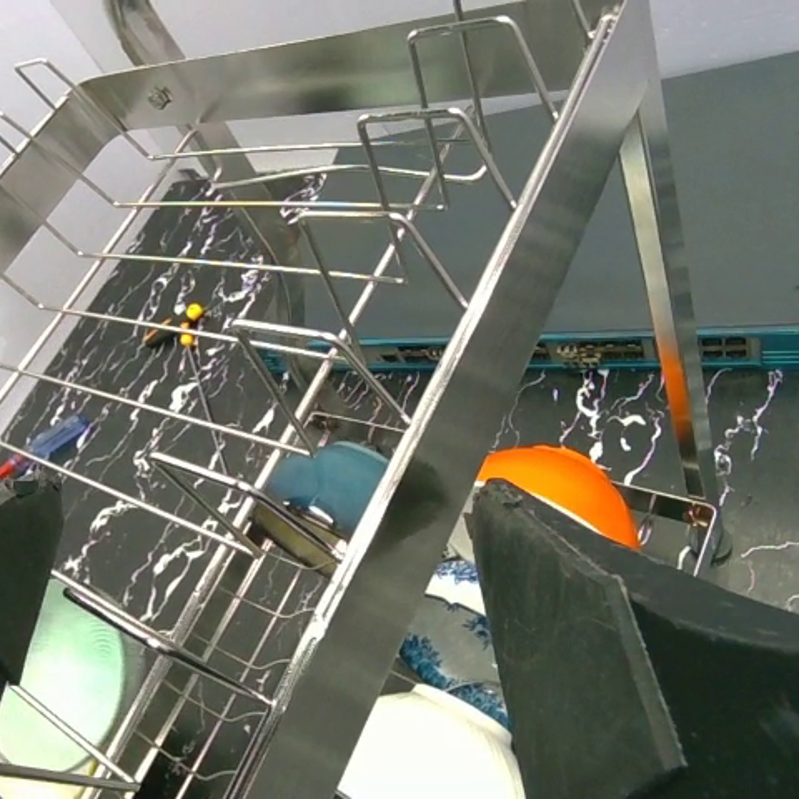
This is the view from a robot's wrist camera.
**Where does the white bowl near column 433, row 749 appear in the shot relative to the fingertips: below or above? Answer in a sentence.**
In the shot, the white bowl near column 433, row 749 is below the fingertips.

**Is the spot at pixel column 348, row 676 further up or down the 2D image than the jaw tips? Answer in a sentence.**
In the 2D image, the spot at pixel column 348, row 676 appears further down.

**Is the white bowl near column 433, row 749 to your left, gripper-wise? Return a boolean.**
false

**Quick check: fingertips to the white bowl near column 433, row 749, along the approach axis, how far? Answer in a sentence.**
The remaining forward travel before the fingers are even with the white bowl near column 433, row 749 is 6 millimeters.

